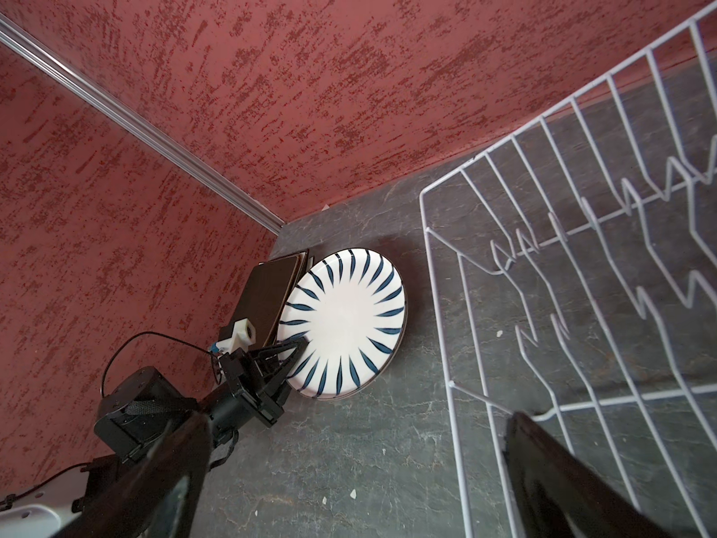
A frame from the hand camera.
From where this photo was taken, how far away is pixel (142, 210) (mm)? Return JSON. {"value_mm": 705}
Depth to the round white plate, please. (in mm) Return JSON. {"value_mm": 430}
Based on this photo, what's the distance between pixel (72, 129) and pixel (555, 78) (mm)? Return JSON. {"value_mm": 898}
